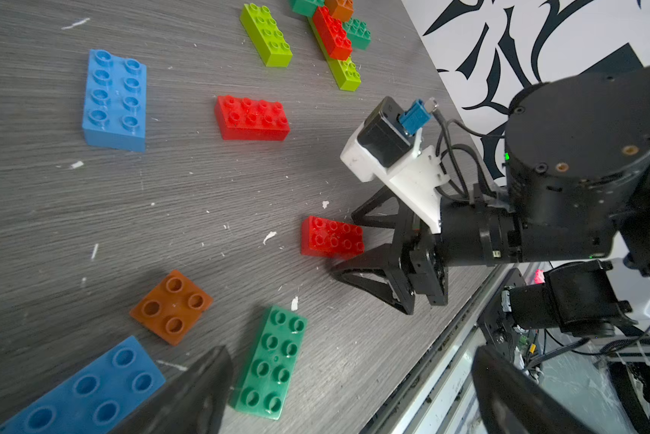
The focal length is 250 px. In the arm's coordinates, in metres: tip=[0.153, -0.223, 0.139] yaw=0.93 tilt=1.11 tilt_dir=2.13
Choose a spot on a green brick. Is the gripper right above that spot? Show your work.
Green brick: pixel (261, 388)
Going straight down, the gripper lands at: (255, 366)
Error right in the picture ~ 0.008 m
Error up in the picture ~ -0.012 m
Picture right, in the arm's axes = (cos(yaw), sin(yaw)) = (cos(0.93), sin(0.93)) = (0.598, 0.802)
Picture up, in the arm's axes = (-sin(yaw), cos(yaw)) = (-0.802, 0.598)
Move = error right * picture right + error up * picture up = 0.008 * (0.598, 0.802) + (-0.012) * (-0.802, 0.598) = (0.014, -0.001) m
Goal = tip + move = (0.153, -0.223) + (0.014, -0.001) = (0.167, -0.224) m
Distance to move = sqrt(0.014**2 + (-0.001)**2) = 0.014 m
Lined up (within 0.02 m)? 0.014 < 0.02, so yes
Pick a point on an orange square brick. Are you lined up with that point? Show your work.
Orange square brick: pixel (170, 309)
Going straight down, the gripper lands at: (255, 366)
Error right in the picture ~ -0.056 m
Error up in the picture ~ 0.028 m
Picture right, in the arm's axes = (cos(yaw), sin(yaw)) = (cos(0.93), sin(0.93)) = (0.598, 0.802)
Picture up, in the arm's axes = (-sin(yaw), cos(yaw)) = (-0.802, 0.598)
Move = error right * picture right + error up * picture up = -0.056 * (0.598, 0.802) + 0.028 * (-0.802, 0.598) = (-0.056, -0.028) m
Goal = tip + move = (0.153, -0.223) + (-0.056, -0.028) = (0.097, -0.251) m
Distance to move = sqrt((-0.056)**2 + (-0.028)**2) = 0.063 m
Lined up (within 0.02 m)? 0.063 >= 0.02, so no
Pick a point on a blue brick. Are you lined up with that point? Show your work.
Blue brick: pixel (115, 99)
Going straight down, the gripper lands at: (255, 366)
Error right in the picture ~ -0.126 m
Error up in the picture ~ 0.153 m
Picture right, in the arm's axes = (cos(yaw), sin(yaw)) = (cos(0.93), sin(0.93)) = (0.598, 0.802)
Picture up, in the arm's axes = (-sin(yaw), cos(yaw)) = (-0.802, 0.598)
Move = error right * picture right + error up * picture up = -0.126 * (0.598, 0.802) + 0.153 * (-0.802, 0.598) = (-0.198, -0.010) m
Goal = tip + move = (0.153, -0.223) + (-0.198, -0.010) = (-0.045, -0.233) m
Distance to move = sqrt((-0.198)**2 + (-0.010)**2) = 0.198 m
Lined up (within 0.02 m)? 0.198 >= 0.02, so no
